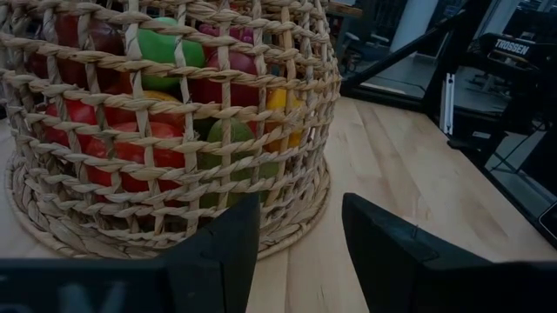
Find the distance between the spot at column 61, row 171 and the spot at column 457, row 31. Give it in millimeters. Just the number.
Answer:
760
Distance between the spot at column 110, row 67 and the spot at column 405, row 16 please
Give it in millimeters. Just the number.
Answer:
5509
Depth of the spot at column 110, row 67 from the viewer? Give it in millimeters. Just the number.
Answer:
169
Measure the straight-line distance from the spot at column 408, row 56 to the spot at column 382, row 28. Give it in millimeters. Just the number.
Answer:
4654
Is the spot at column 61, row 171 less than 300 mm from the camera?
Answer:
Yes
